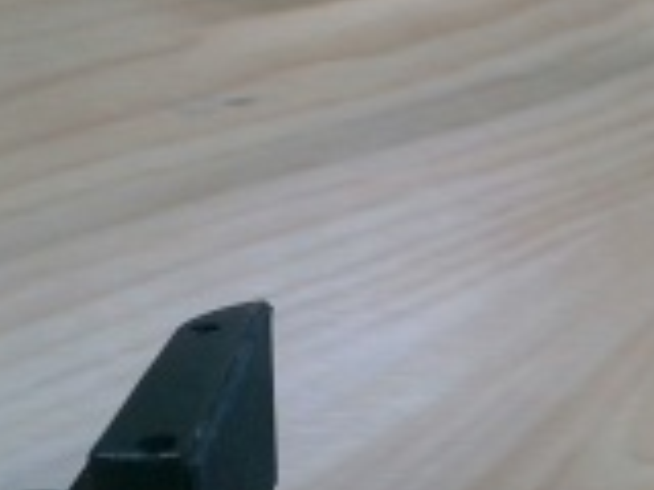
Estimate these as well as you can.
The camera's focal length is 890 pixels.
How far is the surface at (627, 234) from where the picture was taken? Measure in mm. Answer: 198 mm
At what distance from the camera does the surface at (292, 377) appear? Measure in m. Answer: 0.152 m
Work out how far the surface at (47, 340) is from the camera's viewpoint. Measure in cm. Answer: 14.6 cm
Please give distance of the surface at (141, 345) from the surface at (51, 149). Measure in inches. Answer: 1.8 in
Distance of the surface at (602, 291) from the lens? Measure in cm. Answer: 18.4 cm
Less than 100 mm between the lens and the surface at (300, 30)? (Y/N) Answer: N
